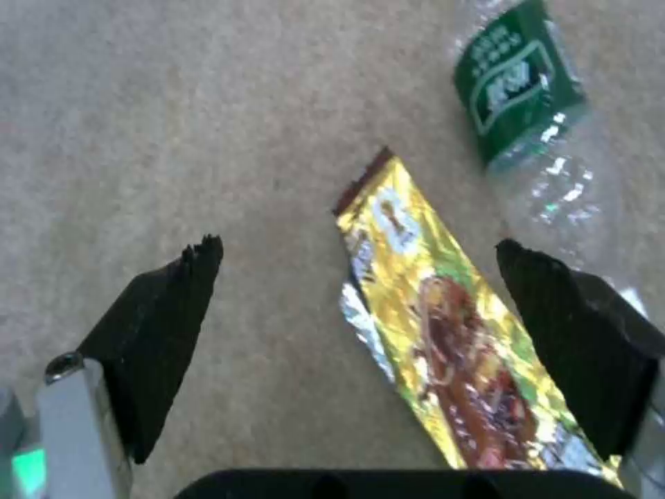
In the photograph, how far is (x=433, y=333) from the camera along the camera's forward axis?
0.629 feet

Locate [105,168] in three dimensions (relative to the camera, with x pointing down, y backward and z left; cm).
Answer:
(-4.4, -23.8, 16.3)

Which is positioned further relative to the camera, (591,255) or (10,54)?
(10,54)

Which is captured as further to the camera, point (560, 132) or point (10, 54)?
point (10, 54)

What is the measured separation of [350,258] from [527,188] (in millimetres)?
117

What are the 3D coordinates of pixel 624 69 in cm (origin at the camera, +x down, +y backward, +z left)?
(-10.3, -25.2, -22.1)

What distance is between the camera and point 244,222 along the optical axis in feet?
0.753

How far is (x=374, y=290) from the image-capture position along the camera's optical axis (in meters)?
0.199

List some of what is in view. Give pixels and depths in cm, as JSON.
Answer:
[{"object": "green label", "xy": [520, 89], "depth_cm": 18.6}, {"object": "gold snack wrapper", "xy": [443, 326], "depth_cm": 19.2}]

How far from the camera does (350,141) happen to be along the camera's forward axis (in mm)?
241

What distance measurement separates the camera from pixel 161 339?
8.5 cm

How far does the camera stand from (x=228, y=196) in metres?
0.234

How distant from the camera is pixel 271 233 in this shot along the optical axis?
22.6 centimetres

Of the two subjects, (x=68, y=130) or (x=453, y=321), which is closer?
(x=453, y=321)

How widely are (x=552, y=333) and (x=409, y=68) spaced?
0.659ft

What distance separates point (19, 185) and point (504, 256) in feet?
1.007

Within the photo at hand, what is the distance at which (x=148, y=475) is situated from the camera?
0.187m

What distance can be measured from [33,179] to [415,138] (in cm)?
27.3
